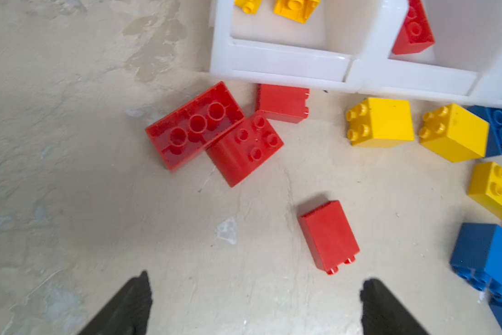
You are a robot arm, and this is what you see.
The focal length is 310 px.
Ignoring sideways offset, the yellow brick at (452, 134) is ahead of the fingertips along the gripper's axis by 16 cm.
I need to move sideways to line up with the yellow brick at (452, 134), and the move is 16 cm to the right.
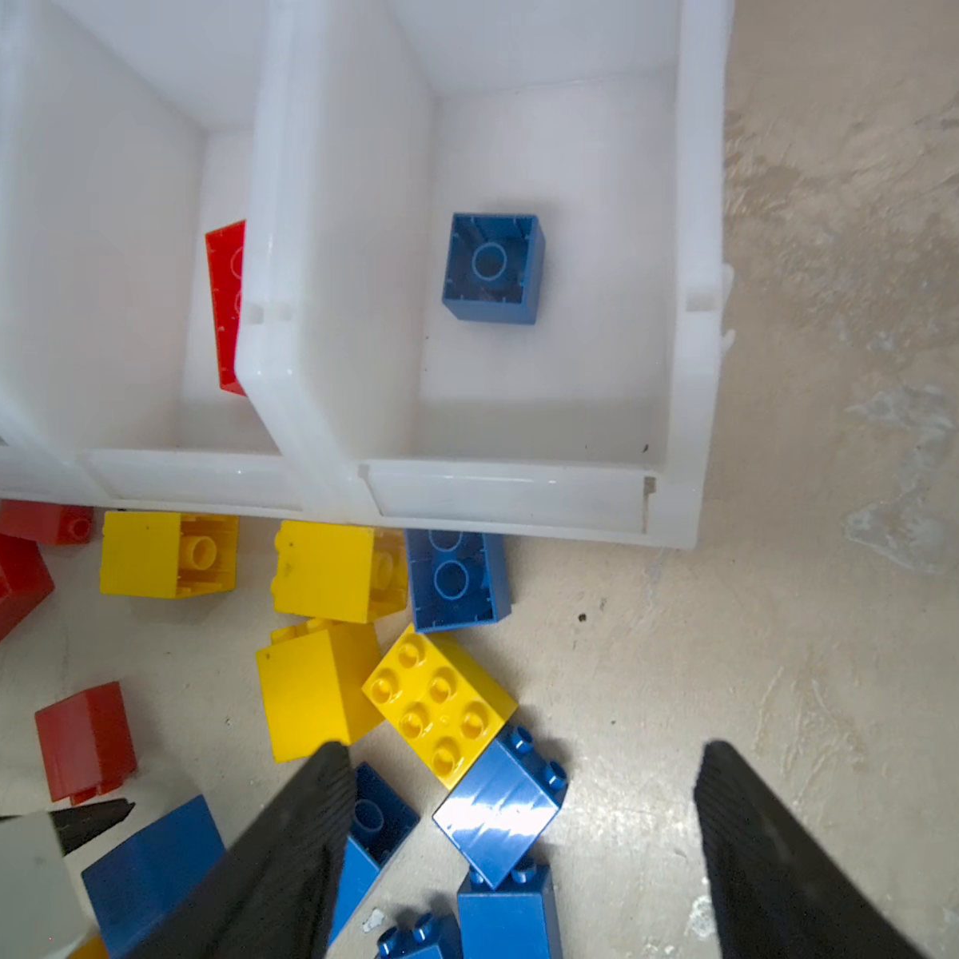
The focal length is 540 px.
Ignoring sideways offset, the yellow lego at (430, 687) is ahead of the fingertips along the gripper's axis by 8 cm.
I need to move sideways to line up with the yellow lego at (430, 687), and the move is 4 cm to the left.
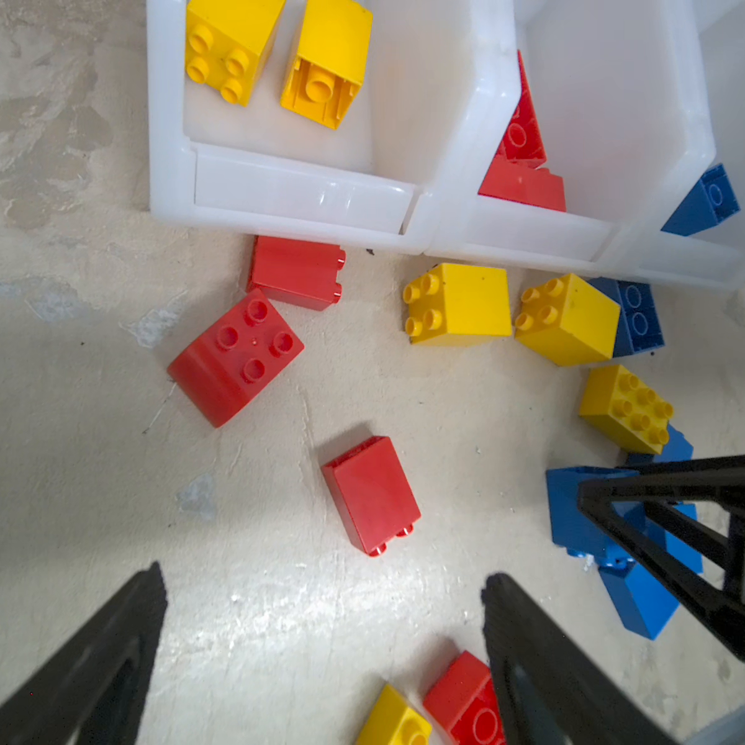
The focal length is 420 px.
Ignoring sideways offset, the blue brick at (712, 203) is ahead of the fingertips along the gripper's axis by 20 cm.
I need to move sideways to line up with the blue brick at (712, 203), and the move is 23 cm to the right.
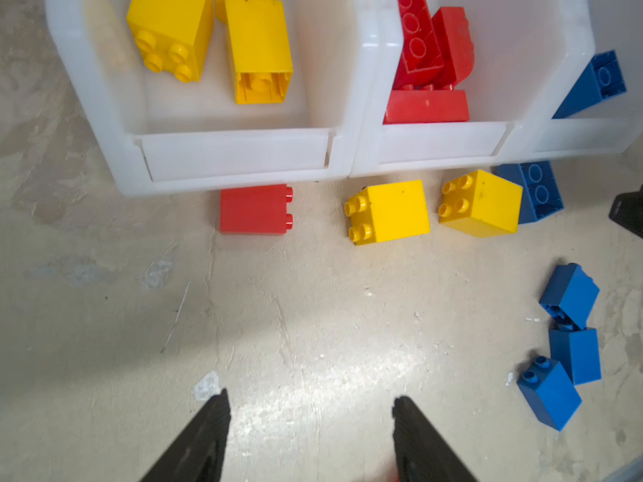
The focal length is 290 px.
Ignoring sideways offset, the small yellow brick at (170, 25) is ahead of the fingertips along the gripper's axis by 11 cm.
I need to move sideways to line up with the small yellow brick at (170, 25), and the move is 7 cm to the left.
